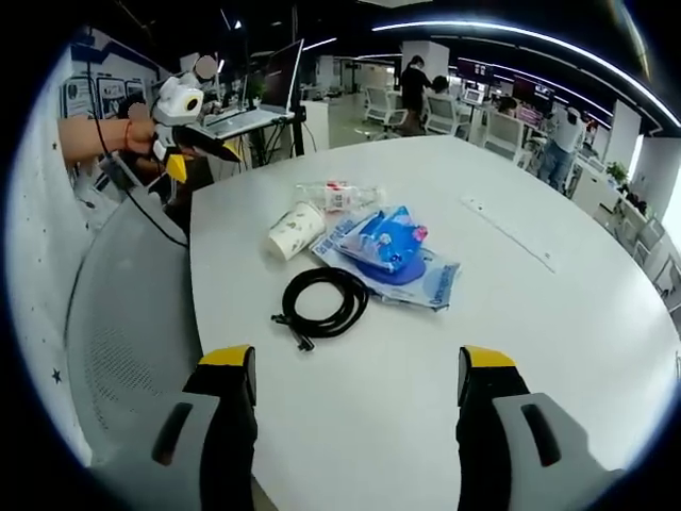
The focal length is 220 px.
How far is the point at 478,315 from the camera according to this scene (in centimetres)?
26.5

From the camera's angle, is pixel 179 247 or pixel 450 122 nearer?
pixel 179 247

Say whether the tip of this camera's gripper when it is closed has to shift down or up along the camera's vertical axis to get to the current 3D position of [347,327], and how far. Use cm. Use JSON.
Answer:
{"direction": "down", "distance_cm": 3.6}

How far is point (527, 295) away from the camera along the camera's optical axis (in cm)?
28.2

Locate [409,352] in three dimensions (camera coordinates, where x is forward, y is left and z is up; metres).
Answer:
(0.235, -0.066, -0.121)

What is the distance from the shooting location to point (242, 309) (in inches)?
10.72

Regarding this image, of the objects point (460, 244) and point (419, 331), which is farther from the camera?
point (460, 244)

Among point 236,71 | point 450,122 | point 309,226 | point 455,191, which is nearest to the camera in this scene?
point 309,226

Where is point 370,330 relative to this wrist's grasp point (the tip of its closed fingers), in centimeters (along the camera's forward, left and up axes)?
(13.0, -1.2, -4.3)

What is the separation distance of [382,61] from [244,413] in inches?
239.38

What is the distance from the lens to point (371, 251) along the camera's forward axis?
11.44 inches

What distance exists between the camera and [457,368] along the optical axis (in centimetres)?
21.4

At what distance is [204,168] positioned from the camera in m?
1.606

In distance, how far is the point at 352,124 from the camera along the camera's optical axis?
3755mm

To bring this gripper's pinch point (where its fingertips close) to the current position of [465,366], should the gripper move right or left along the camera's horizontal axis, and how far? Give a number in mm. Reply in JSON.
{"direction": "right", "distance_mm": 42}

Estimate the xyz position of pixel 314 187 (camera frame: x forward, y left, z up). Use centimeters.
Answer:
(40.5, 6.9, 11.3)

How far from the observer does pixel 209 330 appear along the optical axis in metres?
0.243

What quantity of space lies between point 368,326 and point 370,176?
414mm

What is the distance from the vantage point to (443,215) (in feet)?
1.429

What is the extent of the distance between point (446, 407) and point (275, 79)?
3.030 feet

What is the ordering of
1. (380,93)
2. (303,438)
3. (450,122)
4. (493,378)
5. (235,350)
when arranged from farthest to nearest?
(380,93) > (450,122) > (303,438) > (235,350) > (493,378)

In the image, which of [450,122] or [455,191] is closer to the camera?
[455,191]

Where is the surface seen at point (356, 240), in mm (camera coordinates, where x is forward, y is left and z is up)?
(308, -7, 12)

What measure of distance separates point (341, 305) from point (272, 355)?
107 mm

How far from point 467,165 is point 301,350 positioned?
0.758 m

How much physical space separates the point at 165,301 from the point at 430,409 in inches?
14.64

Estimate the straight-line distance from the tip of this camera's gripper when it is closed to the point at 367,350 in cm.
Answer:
12.6
